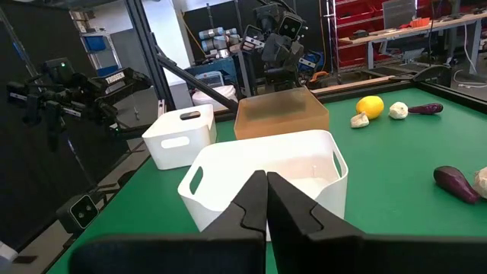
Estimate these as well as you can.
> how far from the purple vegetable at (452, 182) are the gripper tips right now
roughly 311 mm
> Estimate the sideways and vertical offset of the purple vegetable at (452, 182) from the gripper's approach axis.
right 243 mm, down 100 mm
